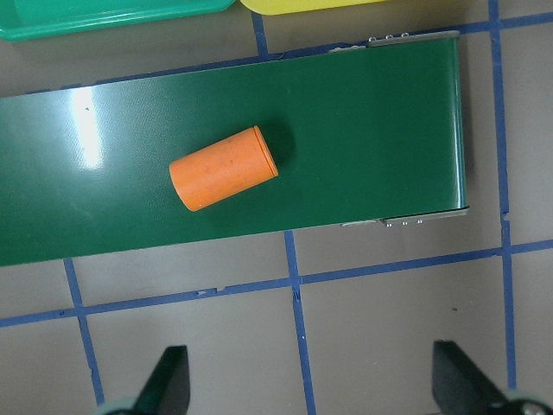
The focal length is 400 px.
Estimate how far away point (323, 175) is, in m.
0.362
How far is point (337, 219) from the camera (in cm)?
36.6
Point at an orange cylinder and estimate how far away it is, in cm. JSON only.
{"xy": [237, 163], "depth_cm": 33.0}
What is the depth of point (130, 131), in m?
0.356
